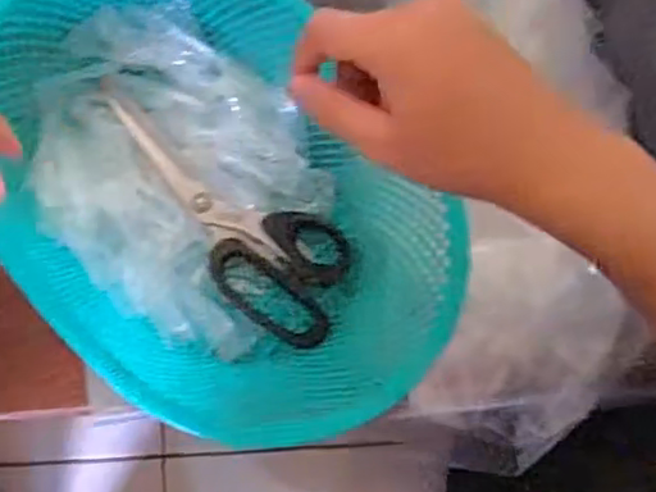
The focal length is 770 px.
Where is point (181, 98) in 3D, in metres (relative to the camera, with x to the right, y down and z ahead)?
(-0.101, -0.101, 0.508)

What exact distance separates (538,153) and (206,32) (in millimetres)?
256

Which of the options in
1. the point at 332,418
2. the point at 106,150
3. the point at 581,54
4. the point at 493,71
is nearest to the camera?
the point at 493,71

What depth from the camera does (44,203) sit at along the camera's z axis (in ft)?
1.505

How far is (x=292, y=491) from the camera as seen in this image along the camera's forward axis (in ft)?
2.514

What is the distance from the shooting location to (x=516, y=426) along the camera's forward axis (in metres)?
0.524

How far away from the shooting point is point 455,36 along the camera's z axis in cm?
31.8

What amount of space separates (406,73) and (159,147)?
0.231 m

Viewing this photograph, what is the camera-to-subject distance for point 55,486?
745 mm

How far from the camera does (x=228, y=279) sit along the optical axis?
0.496 m

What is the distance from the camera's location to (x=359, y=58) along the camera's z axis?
13.04 inches

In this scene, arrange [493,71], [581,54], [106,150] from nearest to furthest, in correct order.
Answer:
[493,71], [106,150], [581,54]

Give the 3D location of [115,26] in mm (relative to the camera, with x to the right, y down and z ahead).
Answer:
(-136, -141, 467)

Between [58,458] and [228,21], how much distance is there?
48.9cm

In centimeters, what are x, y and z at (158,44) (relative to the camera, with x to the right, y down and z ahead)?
(-11.2, -13.2, 48.3)

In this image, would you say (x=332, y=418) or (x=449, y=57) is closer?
(x=449, y=57)

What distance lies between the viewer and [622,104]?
1.712ft

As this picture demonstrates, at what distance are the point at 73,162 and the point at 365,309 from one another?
0.206 meters

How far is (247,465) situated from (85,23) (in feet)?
1.555

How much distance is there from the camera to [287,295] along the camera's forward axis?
502 mm

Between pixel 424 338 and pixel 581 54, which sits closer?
pixel 424 338

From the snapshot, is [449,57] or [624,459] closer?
[449,57]

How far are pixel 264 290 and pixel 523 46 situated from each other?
241mm
